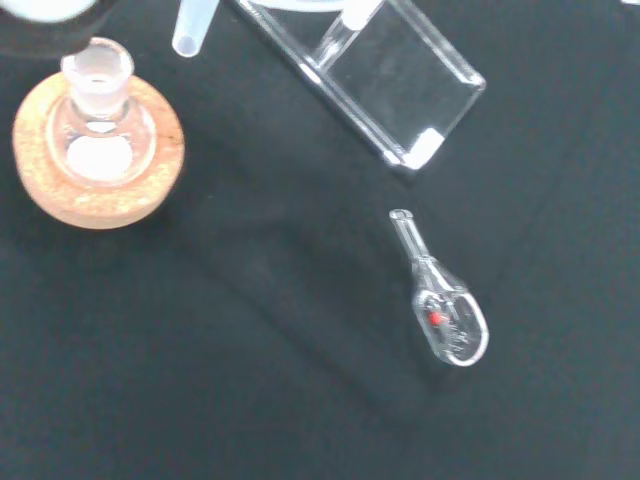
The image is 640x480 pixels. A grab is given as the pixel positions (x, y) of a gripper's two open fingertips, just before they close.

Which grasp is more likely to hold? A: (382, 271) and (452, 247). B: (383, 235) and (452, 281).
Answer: A

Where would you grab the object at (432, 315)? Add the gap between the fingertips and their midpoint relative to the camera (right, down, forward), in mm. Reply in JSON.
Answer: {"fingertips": [[397, 290], [462, 275]], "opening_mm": 52, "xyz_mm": [70, 27, 393]}

